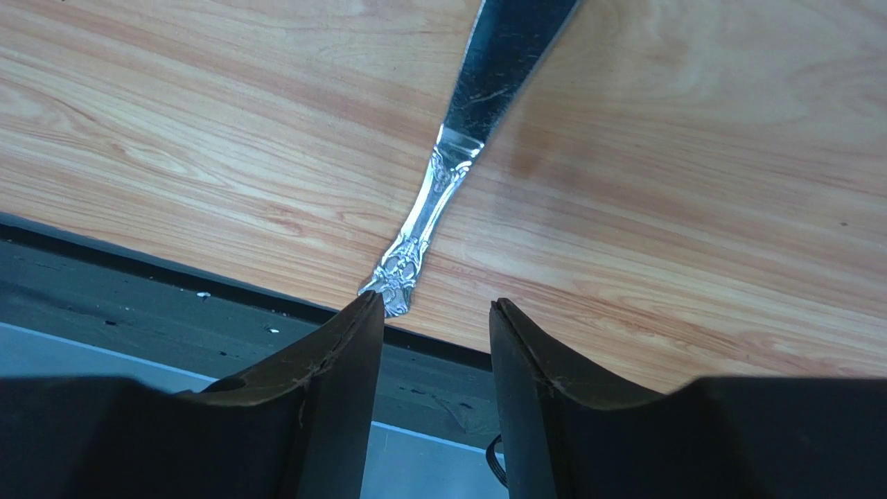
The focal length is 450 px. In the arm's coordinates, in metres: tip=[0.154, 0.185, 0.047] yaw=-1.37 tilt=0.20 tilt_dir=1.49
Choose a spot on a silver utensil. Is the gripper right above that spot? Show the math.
Silver utensil: pixel (518, 25)
Going straight down, the gripper lands at: (453, 225)
Error right in the picture ≈ 0.017 m
Error up in the picture ≈ 0.076 m
Picture right, in the arm's axes = (cos(yaw), sin(yaw)) = (cos(-1.37), sin(-1.37)) = (0.199, -0.980)
Picture up, in the arm's axes = (-sin(yaw), cos(yaw)) = (0.980, 0.199)
Move = error right × picture right + error up × picture up = 0.017 × (0.199, -0.980) + 0.076 × (0.980, 0.199) = (0.078, -0.002) m
New position = tip + move = (0.154, 0.185) + (0.078, -0.002) = (0.232, 0.183) m
Length of the move = √(0.078² + (-0.002)²) = 0.078 m
Lined up (within 0.02 m)? 0.078 ≥ 0.02, so no
